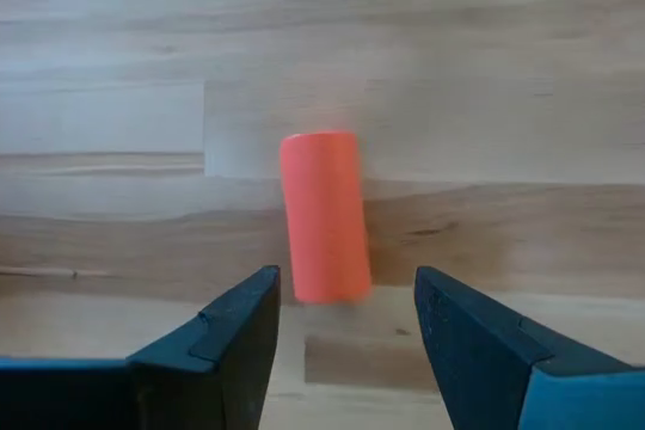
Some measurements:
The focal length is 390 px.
From the camera, how far is the red cylinder (cm)? Leave out the unit.

13.9

The length of the red cylinder is what (cm)? Leave out the unit.

6.1

Can you tell whether the red cylinder is broader than 1 cm? (yes/no)

yes

